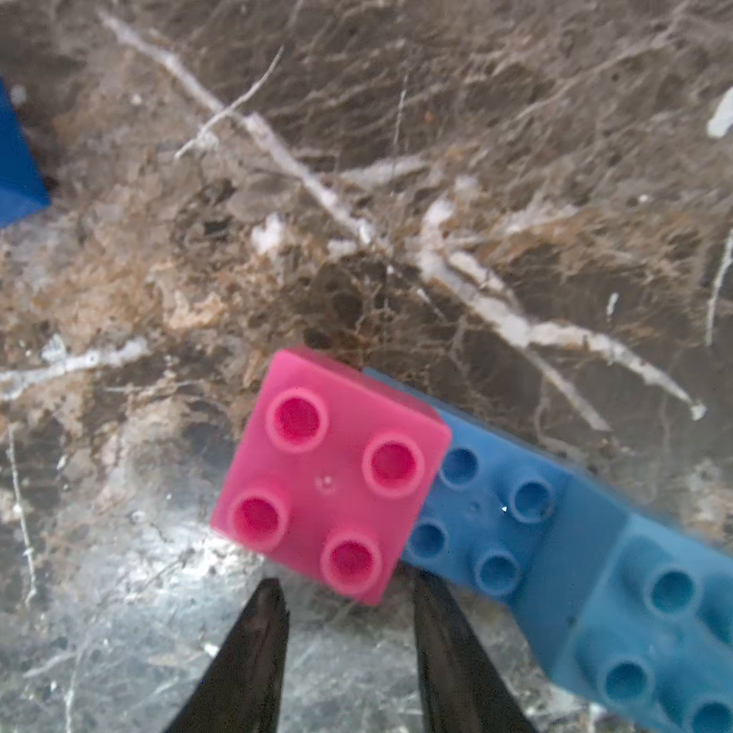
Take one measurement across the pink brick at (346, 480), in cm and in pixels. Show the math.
Real size ≈ 3.2 cm
Opposite edges: (243, 435), (418, 512)
Size in the image = √((418 - 243)² + (512 - 435)²) = 191 px
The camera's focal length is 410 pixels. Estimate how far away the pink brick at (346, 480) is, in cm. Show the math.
Distance from the camera = focal length × real size / size in the image = 410 × 3.2 / 191 = 6.9 cm
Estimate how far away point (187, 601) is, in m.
0.11
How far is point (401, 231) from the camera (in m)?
0.10
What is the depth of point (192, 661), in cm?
11.3
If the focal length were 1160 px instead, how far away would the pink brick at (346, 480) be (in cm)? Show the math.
Distance from the camera = focal length × real size / size in the image = 1160 × 3.2 / 191 = 19.4 cm
